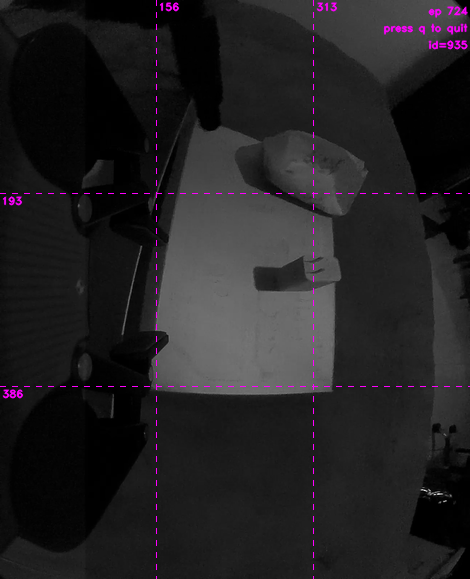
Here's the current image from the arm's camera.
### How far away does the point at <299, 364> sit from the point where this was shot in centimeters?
Around 33.0 cm.

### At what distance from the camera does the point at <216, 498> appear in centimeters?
Roughly 27.6 cm from the viewpoint.

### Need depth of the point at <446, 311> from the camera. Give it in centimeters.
The depth is 187.5 cm.

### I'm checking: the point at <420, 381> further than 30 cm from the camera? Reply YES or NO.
YES.

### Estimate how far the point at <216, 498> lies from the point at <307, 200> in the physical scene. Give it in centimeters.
I'd say 43.0 cm.

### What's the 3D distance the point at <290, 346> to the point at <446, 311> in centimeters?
About 254.6 cm, straight-line.

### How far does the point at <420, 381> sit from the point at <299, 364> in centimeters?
Estimated: 37.4 cm.

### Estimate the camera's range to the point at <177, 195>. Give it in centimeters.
Approximately 31.4 cm.

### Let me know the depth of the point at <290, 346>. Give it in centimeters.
Depth: 33.1 cm.

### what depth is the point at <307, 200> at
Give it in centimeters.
The point at <307, 200> sits about 36.4 cm away.

